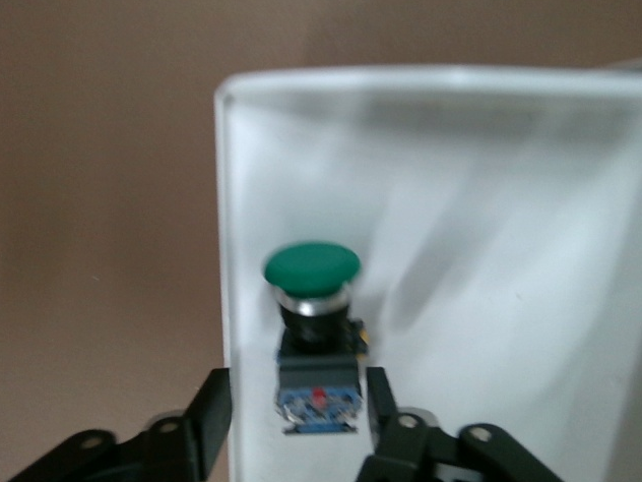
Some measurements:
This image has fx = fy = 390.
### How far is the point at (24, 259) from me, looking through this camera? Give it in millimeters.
265 millimetres

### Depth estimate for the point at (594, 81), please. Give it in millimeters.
206 millimetres

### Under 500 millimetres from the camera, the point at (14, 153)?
yes

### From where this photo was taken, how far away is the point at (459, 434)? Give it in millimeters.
107 millimetres

